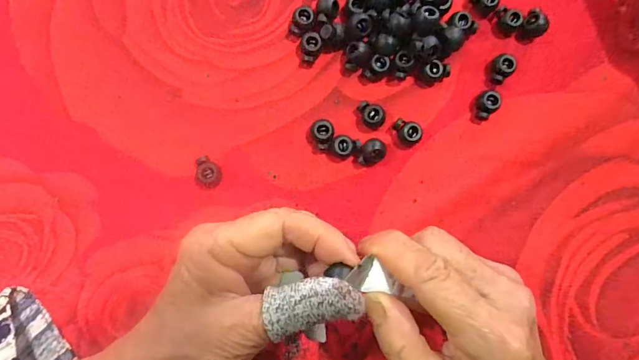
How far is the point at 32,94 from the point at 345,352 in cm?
25.4

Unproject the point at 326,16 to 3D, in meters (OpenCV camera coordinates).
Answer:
(0.004, -0.104, 0.246)

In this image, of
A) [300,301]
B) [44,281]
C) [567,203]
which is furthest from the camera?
[567,203]

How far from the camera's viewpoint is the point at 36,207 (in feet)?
0.787

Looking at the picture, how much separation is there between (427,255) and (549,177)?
142mm

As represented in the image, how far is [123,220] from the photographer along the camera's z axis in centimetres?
24.5

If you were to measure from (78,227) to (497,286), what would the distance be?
24.2cm

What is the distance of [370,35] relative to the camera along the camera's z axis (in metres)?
0.246

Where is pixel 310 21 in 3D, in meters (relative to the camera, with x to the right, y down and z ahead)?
(-0.006, -0.101, 0.247)

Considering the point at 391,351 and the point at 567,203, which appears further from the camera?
the point at 567,203

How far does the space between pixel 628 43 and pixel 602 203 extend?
0.371 ft

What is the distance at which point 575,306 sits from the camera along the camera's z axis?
258 mm

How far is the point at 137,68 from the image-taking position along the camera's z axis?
24.6cm

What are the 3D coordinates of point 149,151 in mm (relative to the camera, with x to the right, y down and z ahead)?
(-108, -18, 246)

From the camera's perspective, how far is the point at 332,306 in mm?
173

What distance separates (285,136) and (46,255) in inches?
6.50

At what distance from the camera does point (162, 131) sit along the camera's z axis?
0.247 metres

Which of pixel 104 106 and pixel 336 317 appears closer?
pixel 336 317

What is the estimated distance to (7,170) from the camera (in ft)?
0.782

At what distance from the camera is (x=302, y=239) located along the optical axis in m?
0.184

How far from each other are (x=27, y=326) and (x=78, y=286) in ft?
0.108

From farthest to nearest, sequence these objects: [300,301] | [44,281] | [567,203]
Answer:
1. [567,203]
2. [44,281]
3. [300,301]

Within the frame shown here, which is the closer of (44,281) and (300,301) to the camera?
(300,301)
